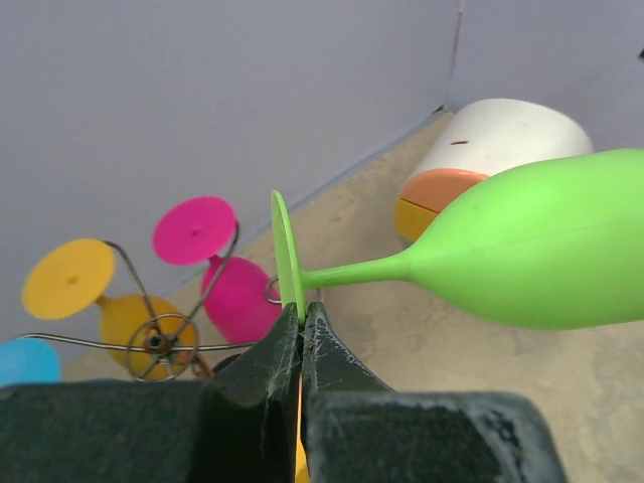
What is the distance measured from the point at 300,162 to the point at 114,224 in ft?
1.126

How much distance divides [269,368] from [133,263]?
63.4cm

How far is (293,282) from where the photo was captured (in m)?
0.143

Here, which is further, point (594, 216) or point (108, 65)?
point (108, 65)

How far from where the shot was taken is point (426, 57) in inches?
31.90

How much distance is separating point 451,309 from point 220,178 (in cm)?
43.6

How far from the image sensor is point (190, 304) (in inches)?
27.21

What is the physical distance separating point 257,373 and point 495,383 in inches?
22.37

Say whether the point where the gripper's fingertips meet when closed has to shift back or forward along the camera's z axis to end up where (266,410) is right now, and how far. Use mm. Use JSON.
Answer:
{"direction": "back", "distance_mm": 99}

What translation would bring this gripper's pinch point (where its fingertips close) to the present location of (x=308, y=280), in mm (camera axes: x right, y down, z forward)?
(1, -11, 8)

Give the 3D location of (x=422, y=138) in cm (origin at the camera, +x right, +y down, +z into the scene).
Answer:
(21.3, -23.9, 87.5)

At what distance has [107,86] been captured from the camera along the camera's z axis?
0.469 m

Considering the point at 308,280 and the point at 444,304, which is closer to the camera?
the point at 308,280

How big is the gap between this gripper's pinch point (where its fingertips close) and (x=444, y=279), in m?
0.059

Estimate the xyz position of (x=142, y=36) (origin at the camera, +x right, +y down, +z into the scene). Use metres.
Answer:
(-0.220, -0.248, 0.462)

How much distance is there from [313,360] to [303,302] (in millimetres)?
48

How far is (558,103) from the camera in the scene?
0.735m

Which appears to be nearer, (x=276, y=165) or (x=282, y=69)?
(x=282, y=69)

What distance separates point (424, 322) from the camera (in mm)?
623

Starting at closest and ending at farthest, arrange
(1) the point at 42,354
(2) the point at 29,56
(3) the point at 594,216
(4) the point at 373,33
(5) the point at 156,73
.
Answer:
(3) the point at 594,216
(1) the point at 42,354
(2) the point at 29,56
(5) the point at 156,73
(4) the point at 373,33

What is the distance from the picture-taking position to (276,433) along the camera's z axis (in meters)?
0.056

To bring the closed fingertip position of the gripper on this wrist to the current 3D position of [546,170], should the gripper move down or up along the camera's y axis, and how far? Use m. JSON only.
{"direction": "up", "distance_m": 0.056}

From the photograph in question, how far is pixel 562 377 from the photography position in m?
0.552

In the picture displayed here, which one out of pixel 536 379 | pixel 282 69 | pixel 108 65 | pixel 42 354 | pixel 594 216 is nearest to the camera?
pixel 594 216

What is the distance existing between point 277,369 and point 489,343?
0.582 metres

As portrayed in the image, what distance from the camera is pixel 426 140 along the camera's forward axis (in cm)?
86.9

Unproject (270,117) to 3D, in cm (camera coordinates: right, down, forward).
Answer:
(-9.4, -21.1, 64.7)
